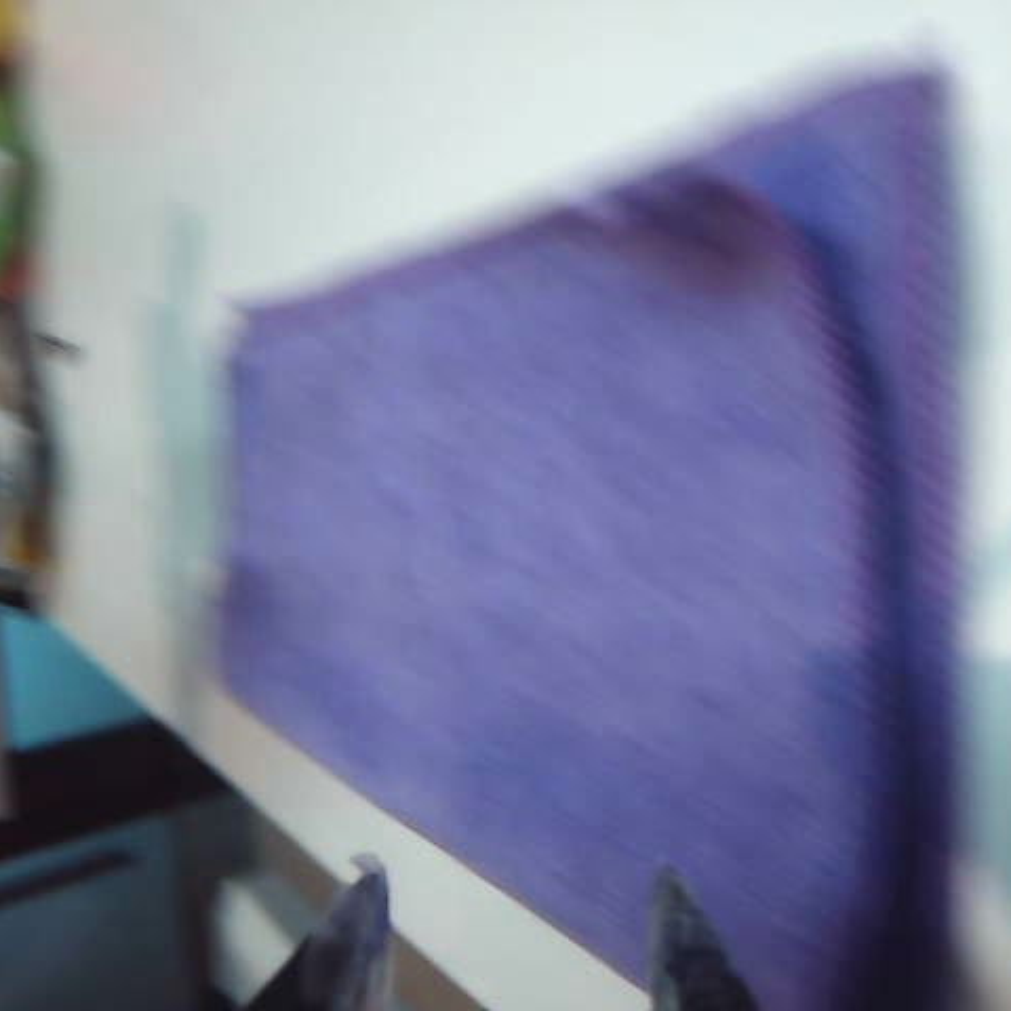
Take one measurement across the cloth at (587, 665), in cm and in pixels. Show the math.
True size ≈ 15.2 cm
Edges: (586, 949), (591, 195)
Size in the image = √((591 - 586)² + (949 - 195)²) = 754 px
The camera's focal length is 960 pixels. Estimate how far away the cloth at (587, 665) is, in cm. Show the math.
Distance from the camera = focal length · true size / size in the image = 960 · 15.2 / 754 = 19.4 cm
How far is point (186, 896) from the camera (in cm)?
315.7
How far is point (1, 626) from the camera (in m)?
2.574
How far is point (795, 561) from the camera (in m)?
0.145
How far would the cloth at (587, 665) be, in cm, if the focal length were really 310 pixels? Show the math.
Distance from the camera = focal length · true size / size in the image = 310 · 15.2 / 754 = 6.2 cm
